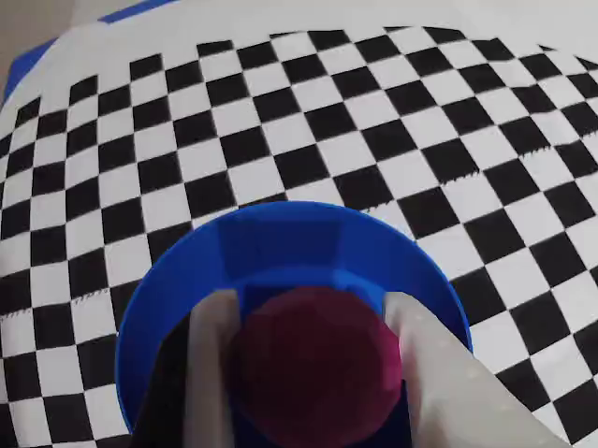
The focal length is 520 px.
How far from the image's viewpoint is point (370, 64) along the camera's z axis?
0.826 feet

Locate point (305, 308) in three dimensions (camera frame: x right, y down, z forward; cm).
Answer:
(0.1, 1.6, 10.0)

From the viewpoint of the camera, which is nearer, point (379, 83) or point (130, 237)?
point (130, 237)

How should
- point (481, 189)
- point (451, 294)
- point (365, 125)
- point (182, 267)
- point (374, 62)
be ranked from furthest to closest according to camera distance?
point (374, 62), point (365, 125), point (481, 189), point (182, 267), point (451, 294)

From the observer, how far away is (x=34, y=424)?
164 millimetres

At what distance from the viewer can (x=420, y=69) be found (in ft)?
0.808

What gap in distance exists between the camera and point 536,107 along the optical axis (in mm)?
226

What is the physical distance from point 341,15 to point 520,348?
20.8 centimetres

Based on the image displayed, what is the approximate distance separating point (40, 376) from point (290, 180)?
139 mm

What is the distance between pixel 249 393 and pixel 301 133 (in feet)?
0.510

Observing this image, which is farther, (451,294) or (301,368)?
(451,294)

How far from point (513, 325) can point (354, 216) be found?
0.243ft

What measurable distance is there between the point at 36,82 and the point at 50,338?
184mm

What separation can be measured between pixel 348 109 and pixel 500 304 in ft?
0.374

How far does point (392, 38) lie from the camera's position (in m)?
0.261

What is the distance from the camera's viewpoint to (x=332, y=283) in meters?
0.189

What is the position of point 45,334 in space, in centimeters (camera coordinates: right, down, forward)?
(-10.9, 4.7, 18.6)

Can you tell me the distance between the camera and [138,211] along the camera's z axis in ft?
0.710

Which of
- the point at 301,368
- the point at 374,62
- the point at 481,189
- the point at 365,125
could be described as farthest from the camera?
the point at 374,62

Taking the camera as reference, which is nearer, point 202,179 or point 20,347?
point 20,347

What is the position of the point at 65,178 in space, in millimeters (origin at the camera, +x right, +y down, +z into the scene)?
(-119, -23, 231)

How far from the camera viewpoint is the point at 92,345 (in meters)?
0.183

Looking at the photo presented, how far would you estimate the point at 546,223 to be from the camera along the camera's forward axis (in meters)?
0.192
